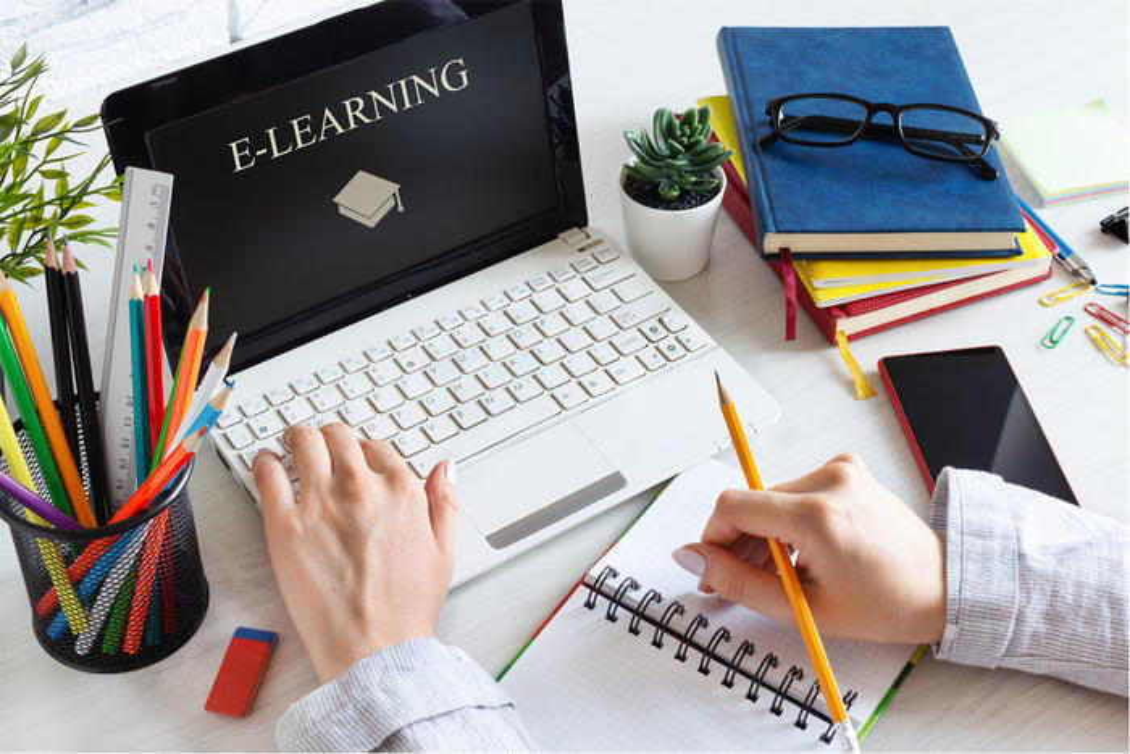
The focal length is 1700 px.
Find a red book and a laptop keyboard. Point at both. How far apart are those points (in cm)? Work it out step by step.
Red book: pixel (880, 304), depth ≈ 84.7 cm
Laptop keyboard: pixel (485, 368), depth ≈ 82.4 cm
Gap across the image ≈ 19.9 cm
Depth gap = 84.7 - 82.4 = 2.3 cm
Total distance = √(gap across the image² + depth gap²) = √(19.9² + 2.3²) = 20.0 cm
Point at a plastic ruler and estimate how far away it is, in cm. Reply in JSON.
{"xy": [117, 352], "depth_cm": 70.4}
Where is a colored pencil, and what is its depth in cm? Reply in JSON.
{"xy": [86, 386], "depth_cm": 70.8}
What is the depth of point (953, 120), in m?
0.90
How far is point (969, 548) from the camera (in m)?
0.73
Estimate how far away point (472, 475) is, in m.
0.79
